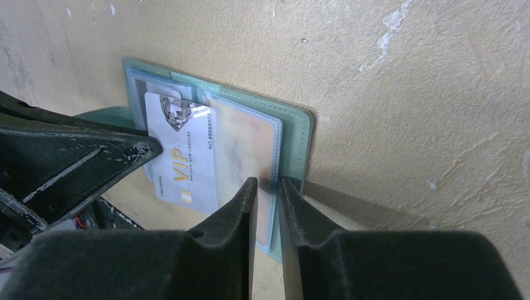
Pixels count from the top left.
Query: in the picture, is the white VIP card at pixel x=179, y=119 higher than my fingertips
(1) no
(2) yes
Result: 2
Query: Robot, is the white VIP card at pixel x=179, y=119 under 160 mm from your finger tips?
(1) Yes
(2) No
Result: 1
